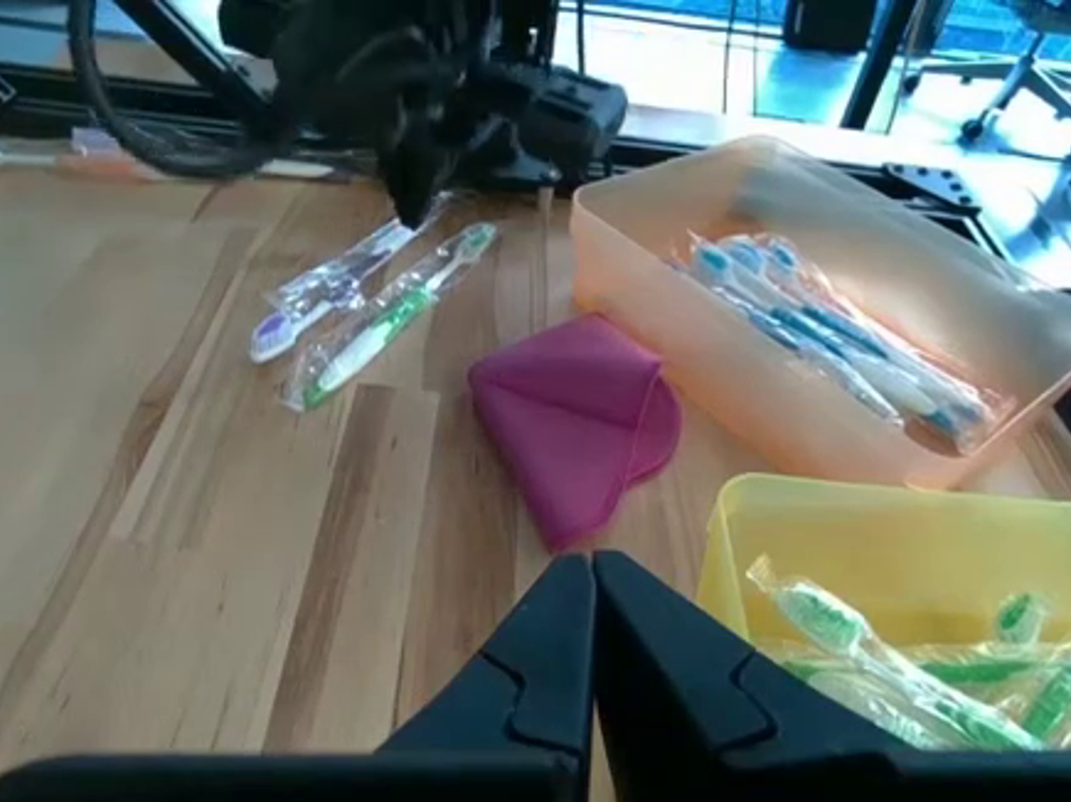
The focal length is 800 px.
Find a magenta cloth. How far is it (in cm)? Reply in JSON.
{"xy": [577, 407], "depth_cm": 40.6}
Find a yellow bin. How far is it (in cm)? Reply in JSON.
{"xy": [922, 554], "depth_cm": 32.7}
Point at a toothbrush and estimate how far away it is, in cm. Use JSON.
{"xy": [419, 296], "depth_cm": 47.6}
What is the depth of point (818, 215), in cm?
54.6
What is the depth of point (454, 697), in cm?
6.5
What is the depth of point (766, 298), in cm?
47.8
